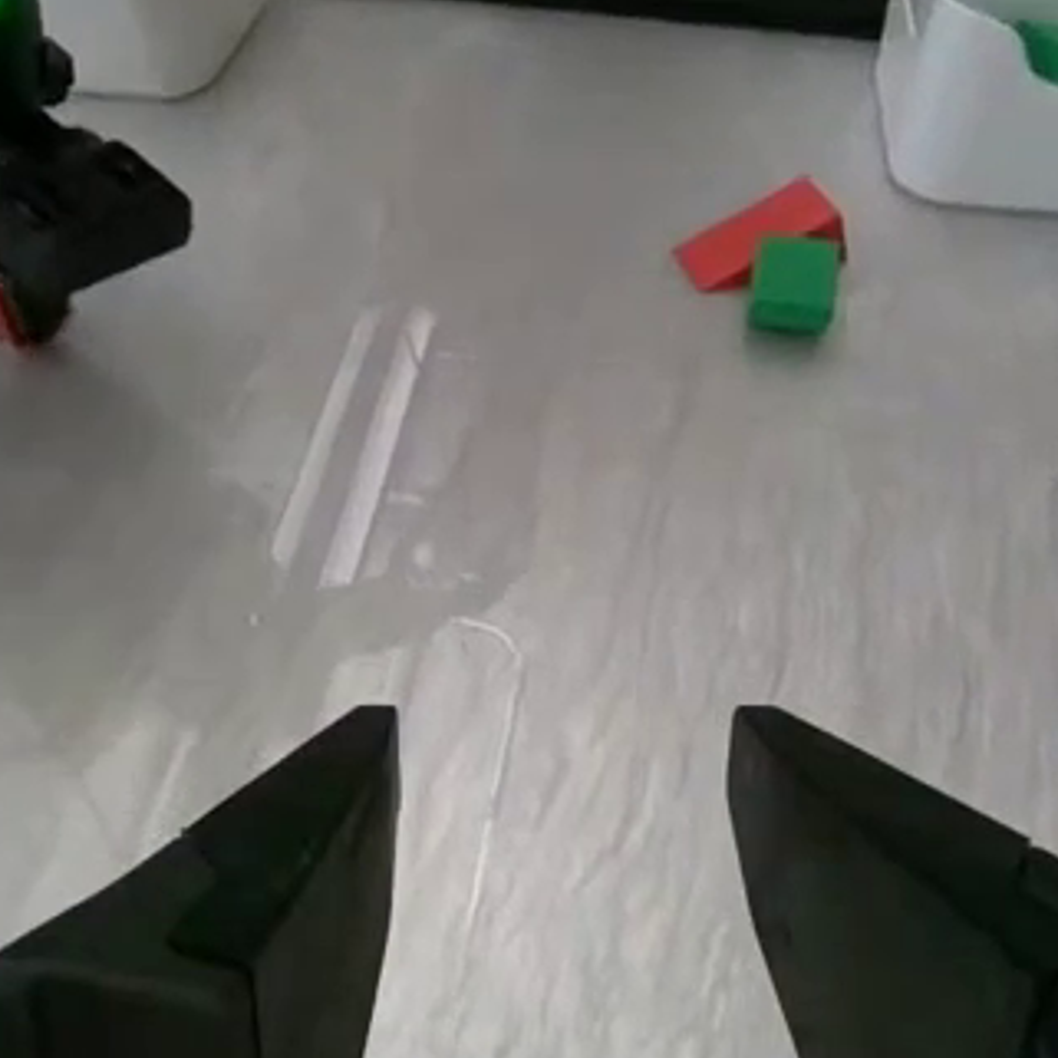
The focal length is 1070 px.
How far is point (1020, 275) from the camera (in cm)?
42.1
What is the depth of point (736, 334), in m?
0.405
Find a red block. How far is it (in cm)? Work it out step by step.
Pixel: (795, 215)
Edges: (681, 260), (834, 210)
Size in pixels = √((834 − 681)² + (260 − 210)²) = 161 px
Physical size ≈ 6.1 cm
Depth = focal length × physical size ÷ size in pixels = 1070 × 6.1 ÷ 161 = 40.5 cm
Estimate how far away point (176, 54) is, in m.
0.496
